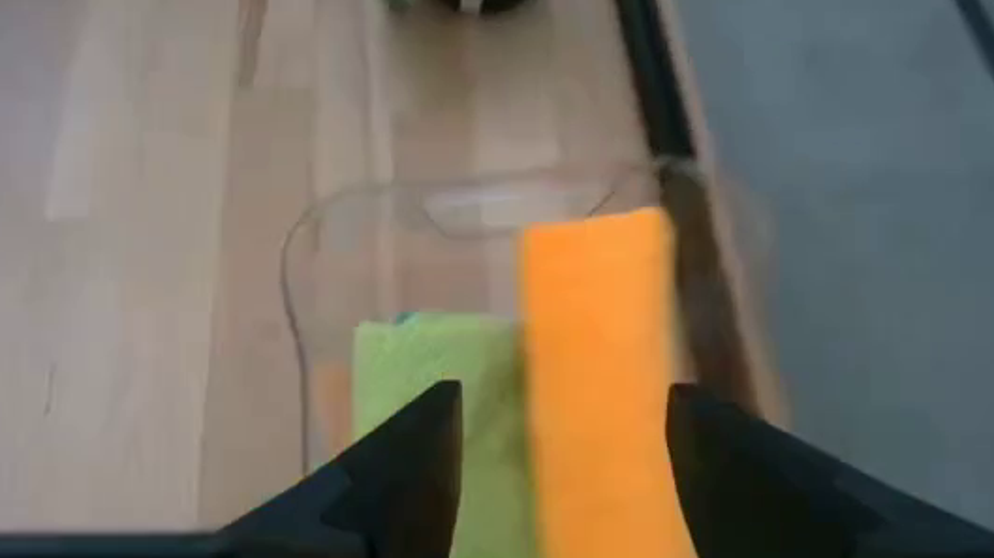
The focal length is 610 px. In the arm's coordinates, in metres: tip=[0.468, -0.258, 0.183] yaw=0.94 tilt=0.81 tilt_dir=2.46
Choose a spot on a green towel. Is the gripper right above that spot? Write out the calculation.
Green towel: at (431, 348)
Where the gripper would land: (519, 519)
Offset right in the image ~ -0.034 m
Offset up in the image ~ 0.053 m
Image right, in the arm's axes = (cos(yaw), sin(yaw)) = (cos(0.94), sin(0.94)) = (0.590, 0.808)
Image up, in the arm's axes = (-sin(yaw), cos(yaw)) = (-0.808, 0.590)
Move = offset right * image right + offset up * image up = -0.034 * (0.590, 0.808) + 0.053 * (-0.808, 0.590) = (-0.063, 0.004) m
Target = tip + move = (0.468, -0.258) + (-0.063, 0.004) = (0.405, -0.254) m
Length of the move = sqrt((-0.063)**2 + 0.004**2) = 0.063 m
Lined up (within 0.02 m)? 0.063 >= 0.02, so no
